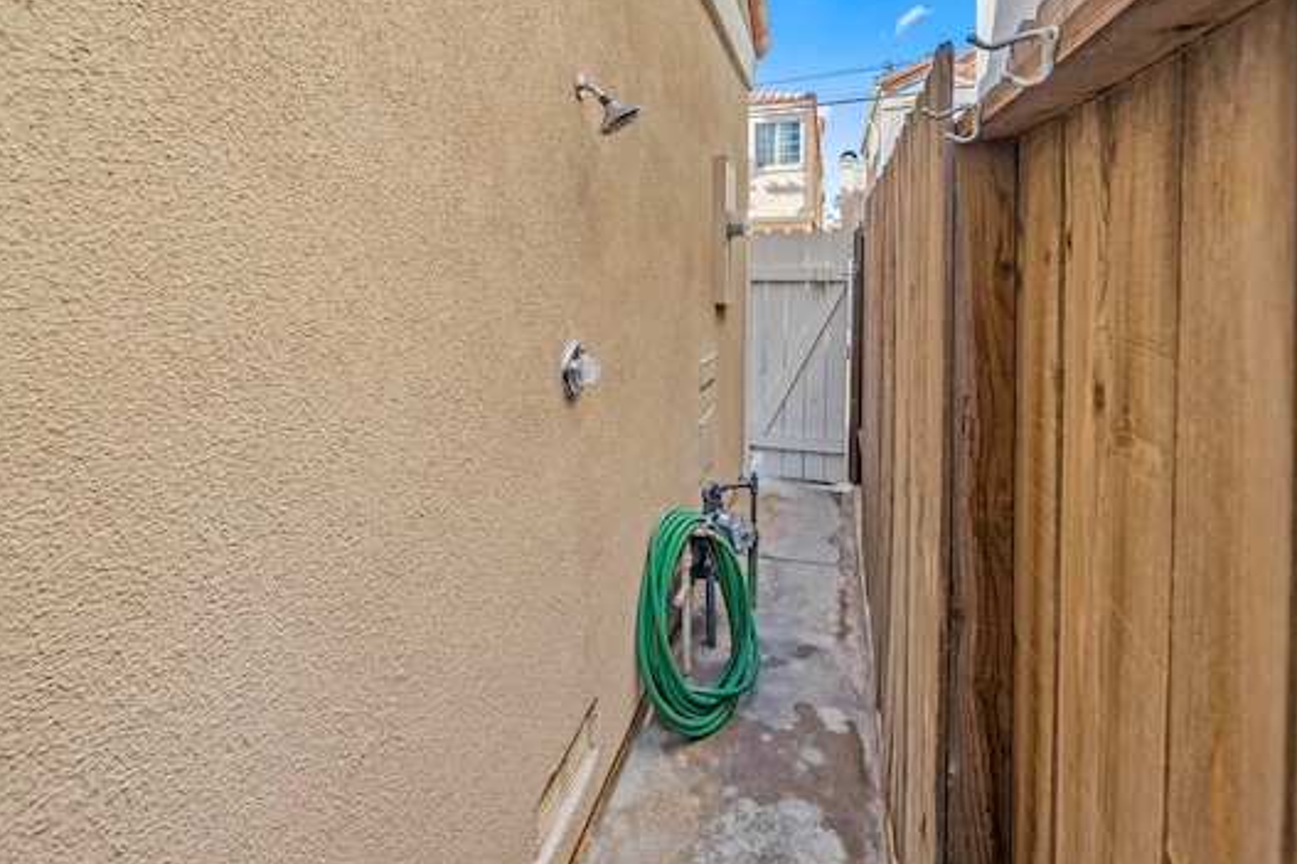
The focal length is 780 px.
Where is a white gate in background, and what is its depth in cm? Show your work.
Position in the image: (798, 353)
Edge pixels: (798, 232), (798, 478)
Size in the image = 478 - 232 = 246 px
Physical size ≈ 148.5 cm
Distance from the camera = focal length × physical size / size in the image = 780 × 148.5 / 246 = 470.9 cm
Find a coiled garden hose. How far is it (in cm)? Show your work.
Position in the image: (655, 631)
Edge pixels: (680, 510), (702, 734)
Size in the image = √((702 - 680)² + (734 - 510)²) = 225 px
Physical size ≈ 71.8 cm
Distance from the camera = focal length × physical size / size in the image = 780 × 71.8 / 225 = 248.9 cm
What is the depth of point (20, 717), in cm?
115.4
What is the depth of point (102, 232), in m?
1.197
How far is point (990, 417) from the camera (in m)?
1.478
